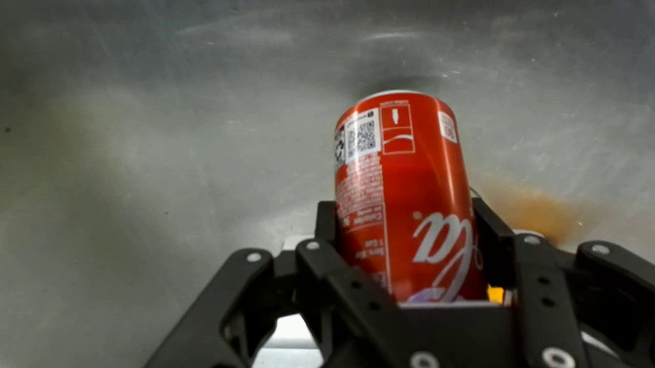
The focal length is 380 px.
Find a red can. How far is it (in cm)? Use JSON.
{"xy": [404, 169], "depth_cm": 14.0}
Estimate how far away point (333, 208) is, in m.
0.152
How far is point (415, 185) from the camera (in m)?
0.137
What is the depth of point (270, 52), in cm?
17.6
